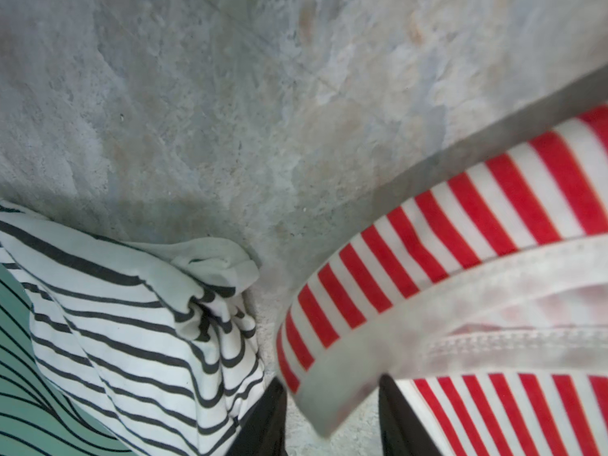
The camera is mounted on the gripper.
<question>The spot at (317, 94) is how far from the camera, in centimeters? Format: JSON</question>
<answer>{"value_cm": 8.6}</answer>
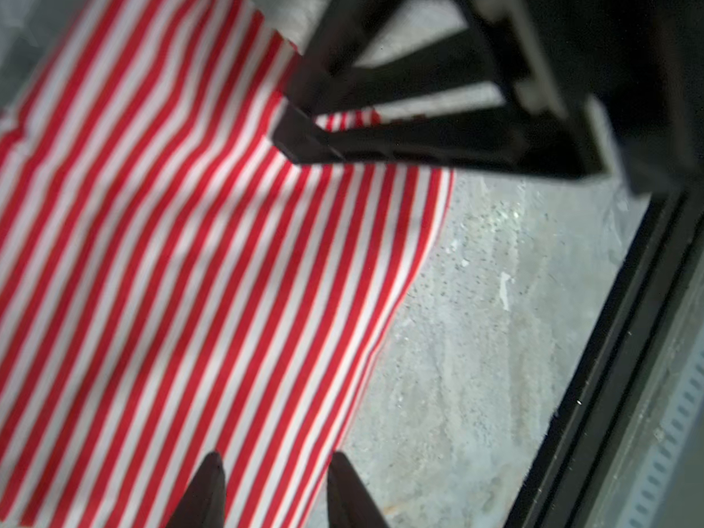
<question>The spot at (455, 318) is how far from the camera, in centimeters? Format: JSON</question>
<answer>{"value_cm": 23.7}</answer>
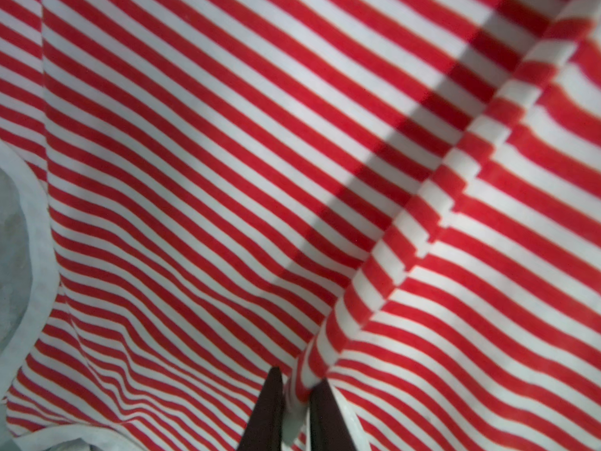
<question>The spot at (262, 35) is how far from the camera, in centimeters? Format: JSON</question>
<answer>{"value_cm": 8.1}</answer>
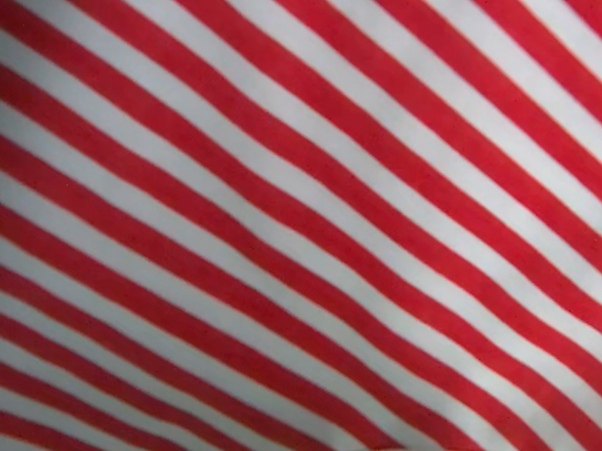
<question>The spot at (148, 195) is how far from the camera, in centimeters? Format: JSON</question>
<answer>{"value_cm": 10.7}</answer>
